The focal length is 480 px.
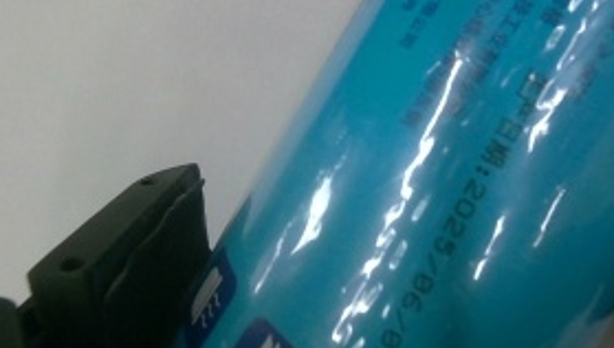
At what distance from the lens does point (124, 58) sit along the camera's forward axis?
0.15 m

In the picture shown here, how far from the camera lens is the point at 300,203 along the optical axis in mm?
63

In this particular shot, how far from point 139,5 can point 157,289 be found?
0.10 m

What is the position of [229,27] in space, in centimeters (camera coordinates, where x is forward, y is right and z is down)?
(13.7, -2.1, -4.2)

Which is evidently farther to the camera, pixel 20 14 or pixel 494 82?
pixel 20 14

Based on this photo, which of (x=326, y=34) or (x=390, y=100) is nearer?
(x=390, y=100)

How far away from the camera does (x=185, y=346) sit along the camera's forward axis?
0.07 m

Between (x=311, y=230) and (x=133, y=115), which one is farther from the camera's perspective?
(x=133, y=115)

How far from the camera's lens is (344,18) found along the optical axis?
125 millimetres

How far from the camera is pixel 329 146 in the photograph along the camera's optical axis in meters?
0.06

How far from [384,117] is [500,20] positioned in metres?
0.02

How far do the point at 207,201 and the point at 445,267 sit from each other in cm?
8.6

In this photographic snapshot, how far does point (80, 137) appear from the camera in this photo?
0.491 feet

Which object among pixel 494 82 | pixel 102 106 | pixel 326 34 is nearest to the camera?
pixel 494 82

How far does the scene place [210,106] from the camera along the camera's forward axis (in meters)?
0.14

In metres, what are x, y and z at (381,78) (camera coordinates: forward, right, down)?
(0.071, 0.011, -0.014)

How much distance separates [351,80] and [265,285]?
0.03m

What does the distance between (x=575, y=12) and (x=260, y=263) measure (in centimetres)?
5.3

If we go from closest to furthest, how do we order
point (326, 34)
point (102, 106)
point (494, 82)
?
point (494, 82) < point (326, 34) < point (102, 106)

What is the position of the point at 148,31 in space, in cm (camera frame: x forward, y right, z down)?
(14.8, -4.7, -4.3)

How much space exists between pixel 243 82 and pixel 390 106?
74 mm

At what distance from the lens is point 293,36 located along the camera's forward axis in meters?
0.13

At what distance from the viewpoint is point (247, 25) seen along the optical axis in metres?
0.14
